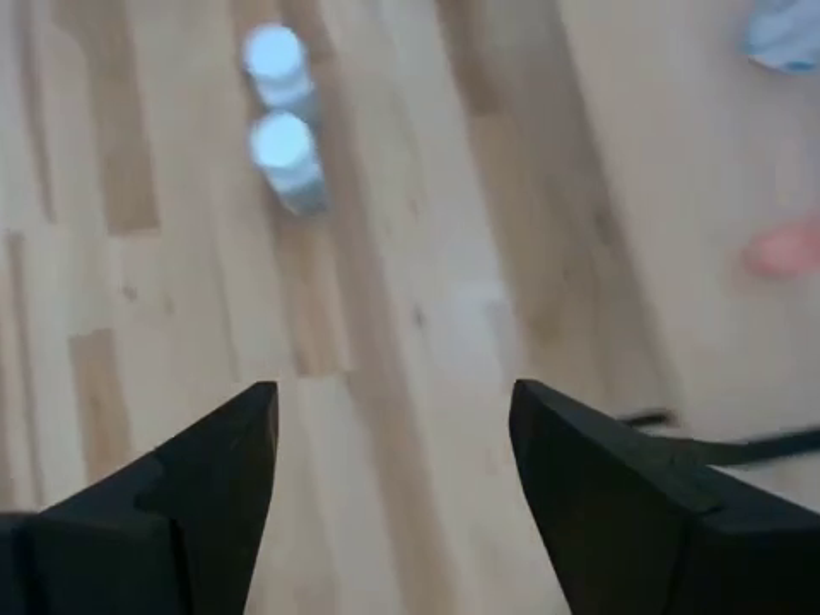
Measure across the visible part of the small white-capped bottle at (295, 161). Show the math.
Real size ≈ 3.7 cm
Opposite edges: (263, 171), (316, 156)
Apparent size = sqrt((316 - 263)^2 + (171 - 156)^2) = 55 px
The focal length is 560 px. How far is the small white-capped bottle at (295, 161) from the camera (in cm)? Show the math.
Depth = focal length * real size / apparent size = 560 * 3.7 / 55 = 37.7 cm
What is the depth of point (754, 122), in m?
0.438
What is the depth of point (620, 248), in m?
0.431
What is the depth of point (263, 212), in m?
0.458
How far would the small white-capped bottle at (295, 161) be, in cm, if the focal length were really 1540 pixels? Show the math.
Depth = focal length * real size / apparent size = 1540 * 3.7 / 55 = 103.6 cm
